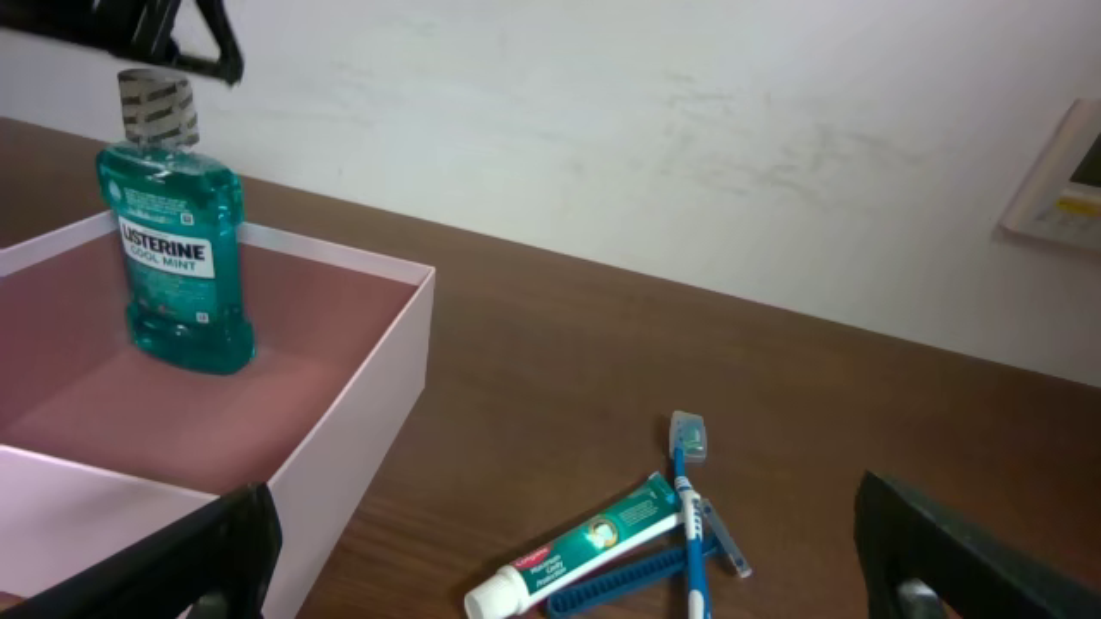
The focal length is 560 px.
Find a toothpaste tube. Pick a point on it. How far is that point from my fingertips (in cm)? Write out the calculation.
Where the fingertips would meet: at (544, 513), depth ≈ 9.5 cm
Toothpaste tube: at (644, 514), depth ≈ 30.8 cm
Forward = object depth - fingertip depth = 30.8 - 9.5 = 21.3 cm
Right of the fingertips ≈ 5.5 cm
Down from the fingertips ≈ 8.0 cm
Distance = sqrt(forward^2 + right^2 + down^2) = sqrt(21.3^2 + 5.5^2 + 8.0^2) = 23.4 cm
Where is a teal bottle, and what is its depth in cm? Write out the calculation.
Pixel: (169, 189)
Opposite edges: (121, 233), (241, 209)
Span in the image = sqrt((241 - 121)^2 + (233 - 209)^2) = 122 px
Real span ≈ 6.7 cm
Depth = focal length * real span / span in the image = 560 * 6.7 / 122 = 30.8 cm
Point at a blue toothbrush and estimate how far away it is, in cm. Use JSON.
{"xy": [685, 429], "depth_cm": 37.8}
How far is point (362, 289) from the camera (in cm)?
35.3
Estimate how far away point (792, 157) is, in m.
0.553
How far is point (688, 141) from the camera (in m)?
0.563
